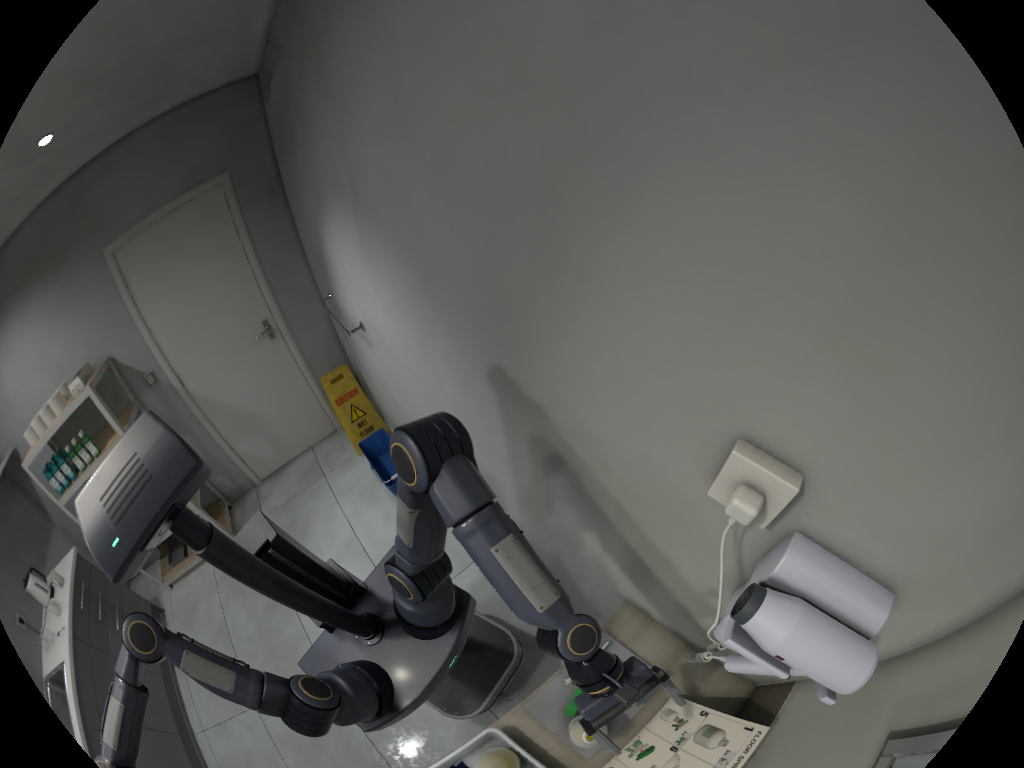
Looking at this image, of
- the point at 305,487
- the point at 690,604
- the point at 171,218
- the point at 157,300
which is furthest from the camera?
the point at 305,487

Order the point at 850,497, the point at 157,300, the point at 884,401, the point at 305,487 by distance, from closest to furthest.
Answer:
the point at 884,401
the point at 850,497
the point at 157,300
the point at 305,487

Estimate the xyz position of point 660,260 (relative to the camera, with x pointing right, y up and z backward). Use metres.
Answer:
(0.130, 0.108, -0.265)

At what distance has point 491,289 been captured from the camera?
48.7 centimetres

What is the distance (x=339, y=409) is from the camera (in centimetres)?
208.3

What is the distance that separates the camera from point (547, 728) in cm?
49.6

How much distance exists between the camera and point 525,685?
1097 millimetres

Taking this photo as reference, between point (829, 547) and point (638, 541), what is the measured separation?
354 mm

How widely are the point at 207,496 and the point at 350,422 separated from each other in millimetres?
1421

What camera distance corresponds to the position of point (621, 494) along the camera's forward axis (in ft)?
1.670

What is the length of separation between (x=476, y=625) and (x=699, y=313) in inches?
55.77

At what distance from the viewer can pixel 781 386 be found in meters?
0.227

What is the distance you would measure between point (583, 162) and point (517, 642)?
1492 mm

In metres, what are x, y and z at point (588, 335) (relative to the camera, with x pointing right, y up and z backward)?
(0.089, 0.057, -0.388)

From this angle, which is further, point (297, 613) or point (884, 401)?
point (297, 613)

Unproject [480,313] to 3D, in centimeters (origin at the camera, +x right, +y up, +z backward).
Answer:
(-5.2, 11.6, -54.8)

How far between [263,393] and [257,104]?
1875 millimetres

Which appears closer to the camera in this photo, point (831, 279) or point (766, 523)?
point (831, 279)

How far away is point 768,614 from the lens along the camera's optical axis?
8.37 inches

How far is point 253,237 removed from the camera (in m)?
1.461

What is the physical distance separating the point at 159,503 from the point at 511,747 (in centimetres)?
83.6

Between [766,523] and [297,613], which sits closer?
[766,523]

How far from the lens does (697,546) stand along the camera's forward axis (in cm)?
41.9
